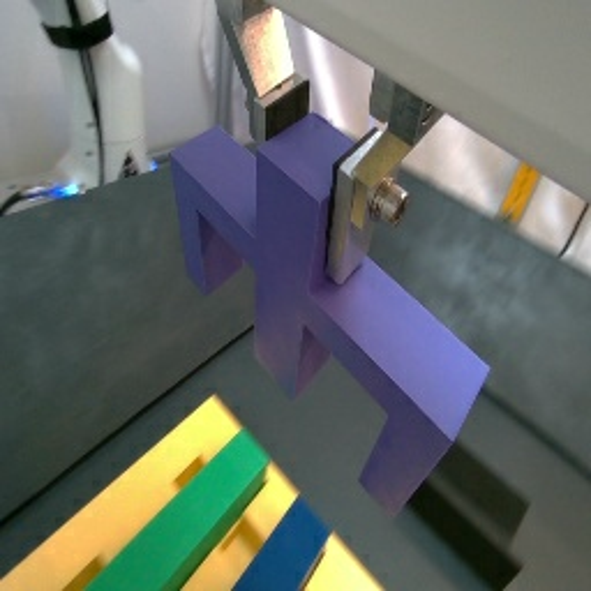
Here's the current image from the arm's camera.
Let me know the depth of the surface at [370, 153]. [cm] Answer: 10.9 centimeters
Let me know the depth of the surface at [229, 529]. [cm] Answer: 32.6 centimeters
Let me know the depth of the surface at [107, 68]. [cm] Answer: 50.1 centimeters
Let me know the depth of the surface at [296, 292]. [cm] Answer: 14.4 centimeters
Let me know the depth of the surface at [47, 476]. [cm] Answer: 36.3 centimeters
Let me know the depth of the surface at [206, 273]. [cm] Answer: 21.1 centimeters
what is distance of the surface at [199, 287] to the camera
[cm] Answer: 22.1 centimeters
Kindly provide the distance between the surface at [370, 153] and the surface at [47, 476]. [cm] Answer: 40.7 centimeters
